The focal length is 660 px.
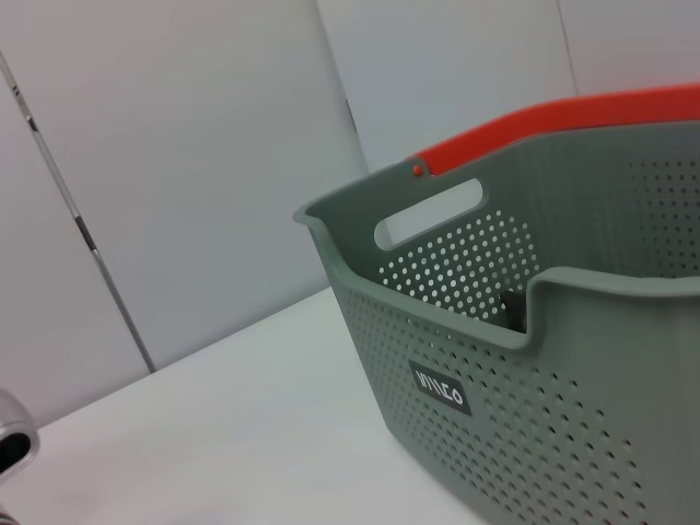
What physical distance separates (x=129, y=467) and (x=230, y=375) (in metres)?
0.154

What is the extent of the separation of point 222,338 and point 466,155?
47.2 centimetres

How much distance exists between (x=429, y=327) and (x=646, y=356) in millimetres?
139

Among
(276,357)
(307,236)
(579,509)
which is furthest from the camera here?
(307,236)

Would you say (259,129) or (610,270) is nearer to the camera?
(610,270)

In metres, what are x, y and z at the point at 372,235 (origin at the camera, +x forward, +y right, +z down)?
(0.539, 0.013, -0.023)

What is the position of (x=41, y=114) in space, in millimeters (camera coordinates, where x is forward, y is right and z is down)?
(754, -356, -169)

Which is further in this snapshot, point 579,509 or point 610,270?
point 610,270

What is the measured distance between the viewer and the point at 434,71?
28.19 inches

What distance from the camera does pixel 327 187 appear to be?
3.010 ft

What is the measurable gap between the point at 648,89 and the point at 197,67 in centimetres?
53.3

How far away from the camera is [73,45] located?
0.754 m

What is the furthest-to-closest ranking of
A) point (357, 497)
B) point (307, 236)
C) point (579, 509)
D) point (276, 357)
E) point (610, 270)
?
point (307, 236) → point (276, 357) → point (610, 270) → point (357, 497) → point (579, 509)

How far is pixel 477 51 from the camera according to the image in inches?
25.59

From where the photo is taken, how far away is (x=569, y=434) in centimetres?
28.7

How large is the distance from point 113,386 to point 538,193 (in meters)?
0.582

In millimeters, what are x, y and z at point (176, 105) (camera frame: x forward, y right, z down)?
(812, -219, -194)

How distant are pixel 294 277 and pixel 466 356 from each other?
609 millimetres

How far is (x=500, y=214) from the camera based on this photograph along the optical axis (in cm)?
58.4

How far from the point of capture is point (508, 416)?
1.058ft

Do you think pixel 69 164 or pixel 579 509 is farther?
pixel 69 164

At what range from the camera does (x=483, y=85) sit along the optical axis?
0.662m

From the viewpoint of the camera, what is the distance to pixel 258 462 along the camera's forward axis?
1.884ft
